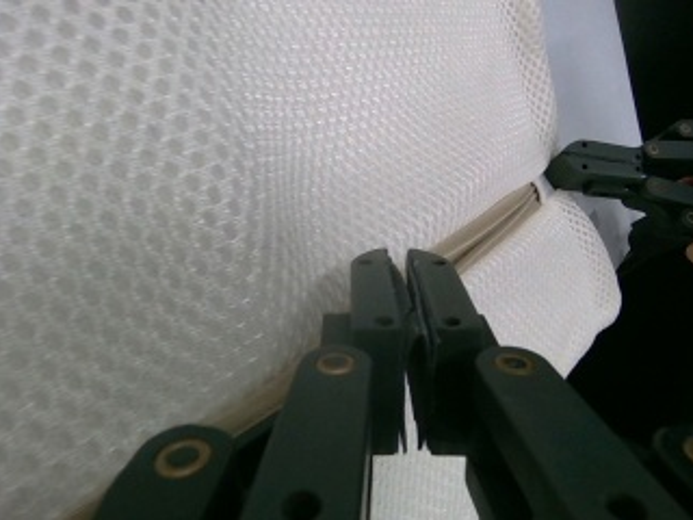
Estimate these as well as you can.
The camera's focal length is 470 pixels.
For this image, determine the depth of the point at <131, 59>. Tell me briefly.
Estimated at 90 mm.
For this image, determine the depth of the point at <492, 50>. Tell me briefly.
Estimated at 199 mm.
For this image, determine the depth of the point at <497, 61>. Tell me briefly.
Estimated at 201 mm.
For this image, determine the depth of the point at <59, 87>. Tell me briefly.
Estimated at 82 mm.
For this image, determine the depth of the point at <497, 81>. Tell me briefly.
Estimated at 199 mm.
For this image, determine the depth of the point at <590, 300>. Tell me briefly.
Estimated at 230 mm.
